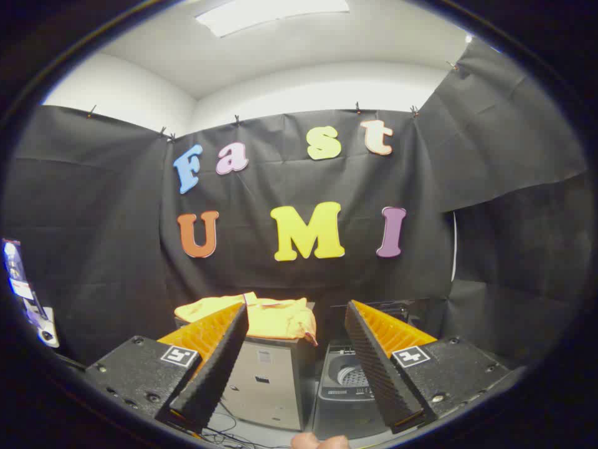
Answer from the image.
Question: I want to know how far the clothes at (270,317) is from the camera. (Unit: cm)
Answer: 51.5 cm

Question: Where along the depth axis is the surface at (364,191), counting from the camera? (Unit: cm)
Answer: 95.6 cm

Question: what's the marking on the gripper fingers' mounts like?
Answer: Each mount has a small black-and-white square tag on it.

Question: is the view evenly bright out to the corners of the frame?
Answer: No, the corners go dark around the round fisheye view.

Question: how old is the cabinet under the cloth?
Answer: can't tell from the photo

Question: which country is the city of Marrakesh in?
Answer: Morocco

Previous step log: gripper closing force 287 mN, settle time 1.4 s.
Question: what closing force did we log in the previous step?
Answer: The logged closing force was 287 mN.

